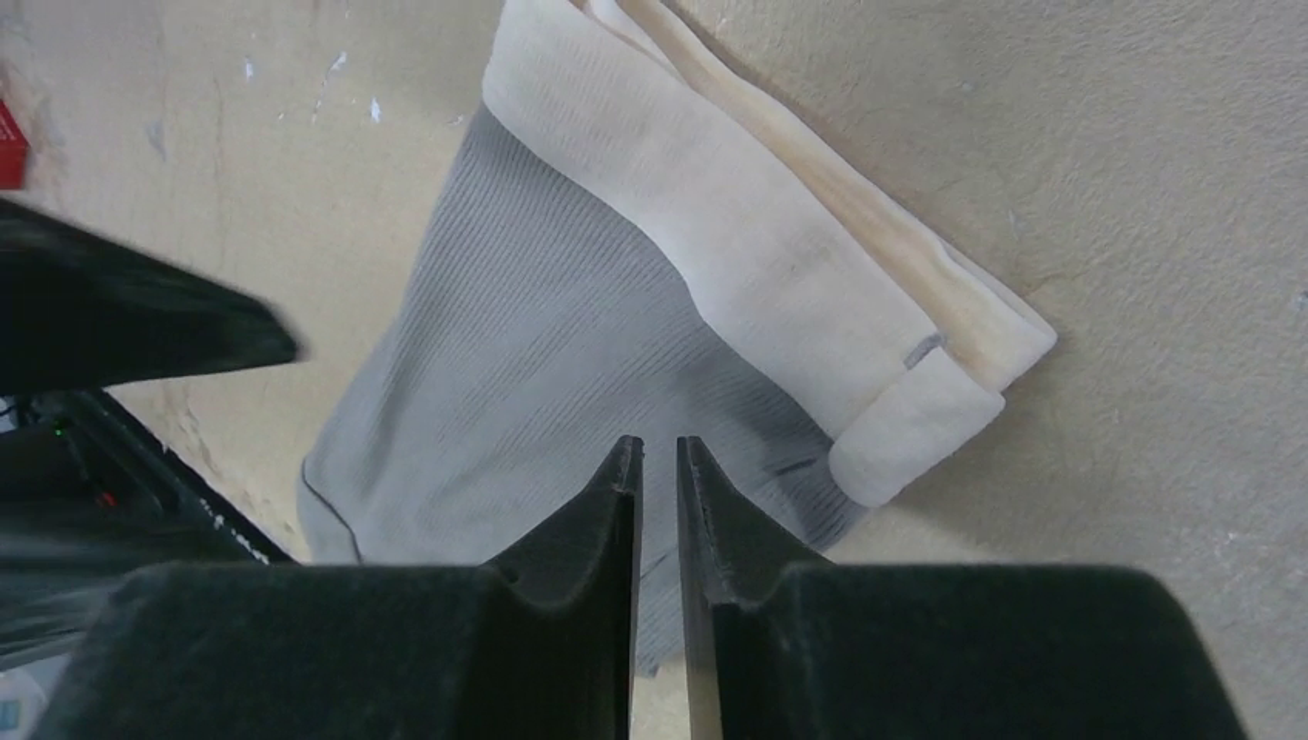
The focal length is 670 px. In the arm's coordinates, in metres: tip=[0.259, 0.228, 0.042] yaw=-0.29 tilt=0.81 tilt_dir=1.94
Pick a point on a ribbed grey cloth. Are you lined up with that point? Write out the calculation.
Ribbed grey cloth: at (546, 353)
Where the gripper would land, going straight down: (716, 416)
Offset right in the image ≈ -0.052 m
Offset up in the image ≈ 0.011 m
Image right, in the arm's axes = (cos(yaw), sin(yaw)) = (cos(-0.29), sin(-0.29)) = (0.958, -0.286)
Image up, in the arm's axes = (-sin(yaw), cos(yaw)) = (0.286, 0.958)
Move = offset right × image right + offset up × image up = -0.052 × (0.958, -0.286) + 0.011 × (0.286, 0.958) = (-0.047, 0.025) m
Target = tip + move = (0.259, 0.228) + (-0.047, 0.025) = (0.212, 0.253) m
Distance to move = √((-0.047)² + 0.025²) = 0.053 m
Lined up (within 0.02 m)? 0.053 ≥ 0.02, so no
